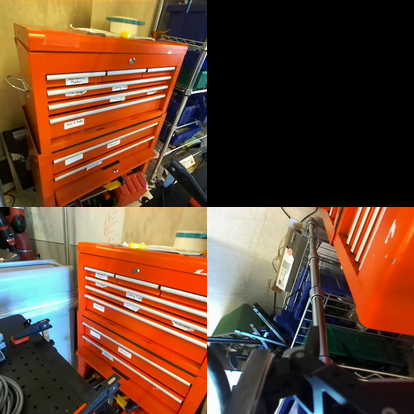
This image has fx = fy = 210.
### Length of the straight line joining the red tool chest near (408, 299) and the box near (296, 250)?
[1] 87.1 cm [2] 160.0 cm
1

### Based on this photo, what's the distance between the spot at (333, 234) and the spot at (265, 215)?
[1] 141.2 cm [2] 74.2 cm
2

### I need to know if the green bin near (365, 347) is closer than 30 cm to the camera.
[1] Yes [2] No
2

